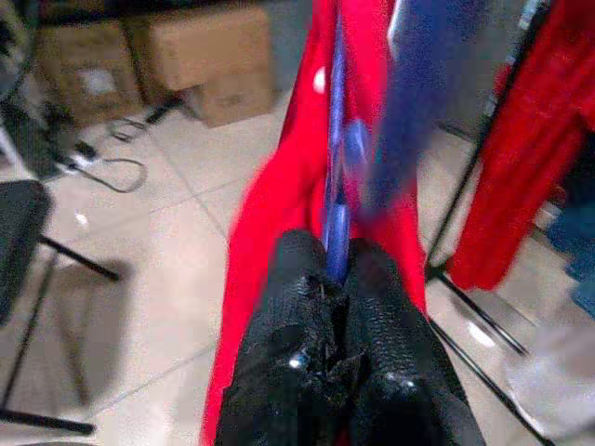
does the camera sit more than 200 centimetres from point x=479, y=347

No

Find the distance between point x=509, y=414 and the camera.

~80.7 centimetres

I wonder if point x=337, y=267 is further away from the camera than point x=504, y=342.

No

For the log: distance between point x=381, y=353 and point x=350, y=306?

~1.2 centimetres

What's the difference between how far point x=179, y=351 is and how far point x=350, y=306 is from the camera?

~82.0 centimetres

Tell me how far into the scene point x=381, y=353 sits, measured from the camera.

~5.9 centimetres

Kindly provide the distance between point x=479, y=347 and point x=179, y=351.

~71.8 centimetres

